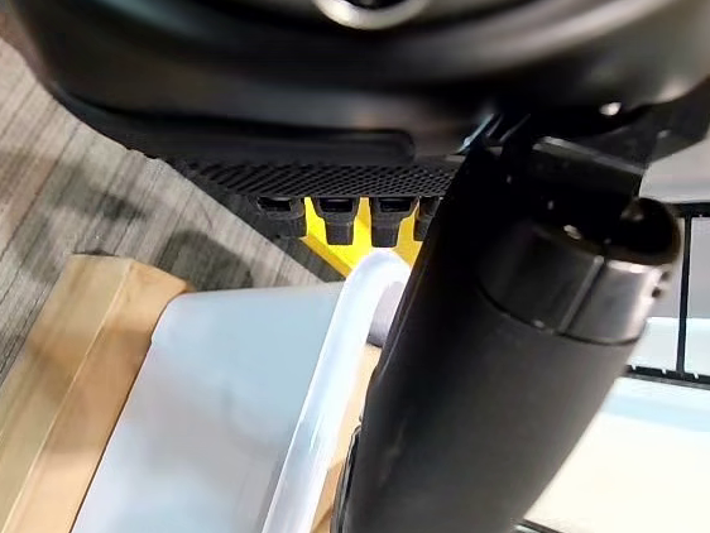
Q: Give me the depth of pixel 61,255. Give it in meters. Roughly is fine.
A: 0.56 m
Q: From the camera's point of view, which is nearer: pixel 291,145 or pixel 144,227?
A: Pixel 291,145
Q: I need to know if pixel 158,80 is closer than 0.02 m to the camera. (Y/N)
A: N
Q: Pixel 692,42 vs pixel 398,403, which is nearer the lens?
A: Pixel 692,42
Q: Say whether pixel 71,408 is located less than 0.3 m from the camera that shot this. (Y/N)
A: N
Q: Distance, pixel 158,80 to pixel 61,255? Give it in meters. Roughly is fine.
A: 0.64 m
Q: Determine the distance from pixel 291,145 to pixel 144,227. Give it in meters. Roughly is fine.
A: 0.67 m
